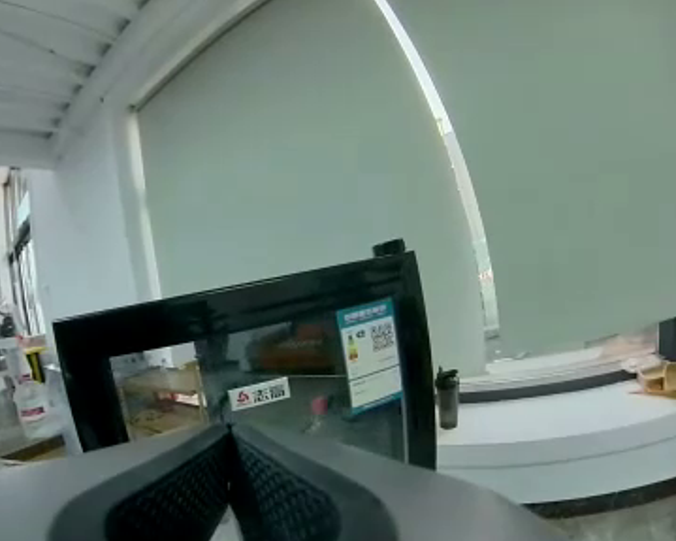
distance the surface at <64, 157> and the surface at <296, 240>
Report lengths in feet. Answer in JSON.
Answer: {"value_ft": 7.6}
Is the surface at <64, 157> nearer to the point the photo was taken from than the surface at <268, 70>? Answer in JSON.
Answer: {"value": false}
What's the range from the camera to the surface at <296, 240> in feet? Answer in JSON.
Answer: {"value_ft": 4.3}
